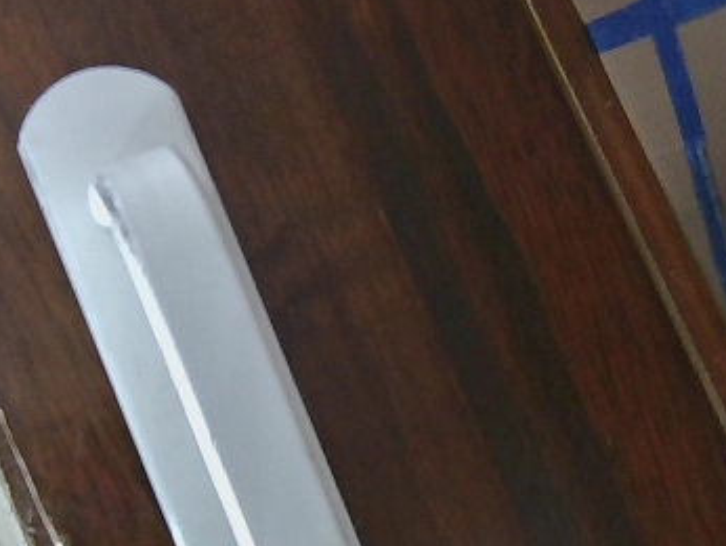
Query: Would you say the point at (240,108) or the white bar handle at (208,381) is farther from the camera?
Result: The point at (240,108)
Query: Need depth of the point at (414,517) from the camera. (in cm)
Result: 18.2 cm
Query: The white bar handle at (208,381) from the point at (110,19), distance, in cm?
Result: 7.5 cm
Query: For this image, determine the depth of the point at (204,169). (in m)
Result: 0.168 m
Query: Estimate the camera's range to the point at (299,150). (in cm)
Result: 18.3 cm
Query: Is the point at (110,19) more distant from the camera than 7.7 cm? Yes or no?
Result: Yes
